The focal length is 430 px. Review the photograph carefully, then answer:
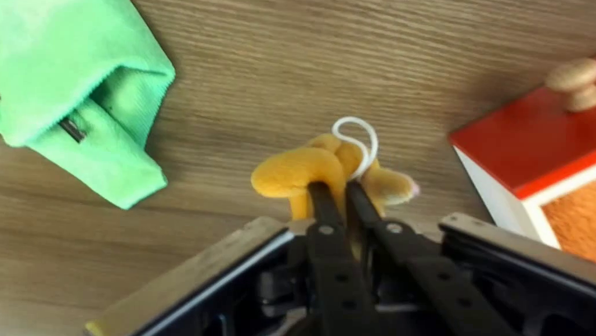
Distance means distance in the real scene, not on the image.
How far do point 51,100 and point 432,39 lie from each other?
0.229 m

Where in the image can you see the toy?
[286,174]

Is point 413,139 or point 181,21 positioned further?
point 413,139

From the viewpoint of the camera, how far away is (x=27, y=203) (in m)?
0.299

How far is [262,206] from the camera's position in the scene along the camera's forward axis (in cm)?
29.7

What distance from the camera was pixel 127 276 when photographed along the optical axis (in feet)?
1.061

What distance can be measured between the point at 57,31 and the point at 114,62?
0.040m

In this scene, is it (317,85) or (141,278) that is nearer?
(317,85)

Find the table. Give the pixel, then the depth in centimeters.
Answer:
(245, 61), 25.9 centimeters

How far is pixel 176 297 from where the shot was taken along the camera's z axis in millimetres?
93

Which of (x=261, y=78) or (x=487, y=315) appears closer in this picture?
(x=487, y=315)

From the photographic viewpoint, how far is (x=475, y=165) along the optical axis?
0.251 meters

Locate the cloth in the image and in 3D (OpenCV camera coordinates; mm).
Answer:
(49, 55), at (-148, -67, 244)

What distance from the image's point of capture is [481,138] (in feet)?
0.851

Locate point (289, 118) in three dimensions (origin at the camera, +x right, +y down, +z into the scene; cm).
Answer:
(-0.5, -3.2, 27.3)

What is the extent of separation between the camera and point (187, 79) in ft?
0.864

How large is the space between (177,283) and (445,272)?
2.46 inches

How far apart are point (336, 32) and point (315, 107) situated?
0.154 feet

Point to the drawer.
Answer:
[524, 136]

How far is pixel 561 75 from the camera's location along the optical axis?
0.231 metres

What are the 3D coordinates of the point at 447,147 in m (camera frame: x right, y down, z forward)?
(0.096, -0.013, 0.281)
